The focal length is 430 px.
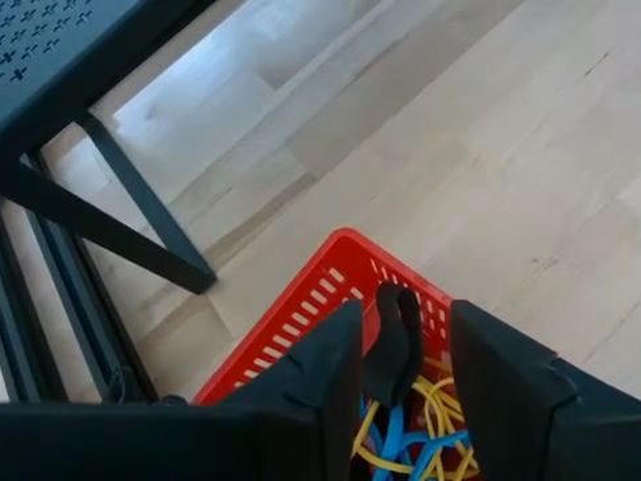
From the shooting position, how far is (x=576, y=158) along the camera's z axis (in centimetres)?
23.6

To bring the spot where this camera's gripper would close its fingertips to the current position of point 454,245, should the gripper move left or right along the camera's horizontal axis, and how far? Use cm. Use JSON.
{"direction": "right", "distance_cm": 5.6}

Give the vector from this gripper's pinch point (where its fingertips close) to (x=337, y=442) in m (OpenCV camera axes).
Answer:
(-0.019, 0.013, -0.038)

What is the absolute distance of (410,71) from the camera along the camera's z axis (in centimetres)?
30.5

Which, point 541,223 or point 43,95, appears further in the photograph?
point 541,223

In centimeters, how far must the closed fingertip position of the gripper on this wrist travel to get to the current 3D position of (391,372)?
9.1

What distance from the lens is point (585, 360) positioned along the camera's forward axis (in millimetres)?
197

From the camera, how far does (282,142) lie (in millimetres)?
322

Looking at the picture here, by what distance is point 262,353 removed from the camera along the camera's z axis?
0.699ft

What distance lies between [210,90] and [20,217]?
0.19 metres

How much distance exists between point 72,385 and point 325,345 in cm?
29.0

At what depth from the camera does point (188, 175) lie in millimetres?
342

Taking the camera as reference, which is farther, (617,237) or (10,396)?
(10,396)

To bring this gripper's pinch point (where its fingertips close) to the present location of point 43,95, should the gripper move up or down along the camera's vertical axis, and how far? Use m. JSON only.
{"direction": "up", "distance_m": 0.072}

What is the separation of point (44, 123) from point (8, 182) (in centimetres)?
2.7

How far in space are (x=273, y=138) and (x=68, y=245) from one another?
0.17 meters

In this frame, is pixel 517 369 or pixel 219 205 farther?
pixel 219 205

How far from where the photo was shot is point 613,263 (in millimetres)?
208

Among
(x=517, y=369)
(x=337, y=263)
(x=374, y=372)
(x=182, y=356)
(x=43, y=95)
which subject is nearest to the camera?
(x=517, y=369)

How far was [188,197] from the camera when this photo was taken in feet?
1.09

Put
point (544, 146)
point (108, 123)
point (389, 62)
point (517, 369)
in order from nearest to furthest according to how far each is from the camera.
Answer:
1. point (517, 369)
2. point (544, 146)
3. point (389, 62)
4. point (108, 123)

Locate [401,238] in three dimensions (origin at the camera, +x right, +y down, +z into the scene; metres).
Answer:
(0.049, -0.001, 0.258)

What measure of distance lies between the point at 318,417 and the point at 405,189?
0.23 meters

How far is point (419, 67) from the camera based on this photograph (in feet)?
1.00

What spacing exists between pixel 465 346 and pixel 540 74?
9.73 inches

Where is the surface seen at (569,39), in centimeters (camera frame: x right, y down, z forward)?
(16.3, -13.2, 26.8)

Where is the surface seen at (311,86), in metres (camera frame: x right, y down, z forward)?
(-0.006, -0.118, 0.334)
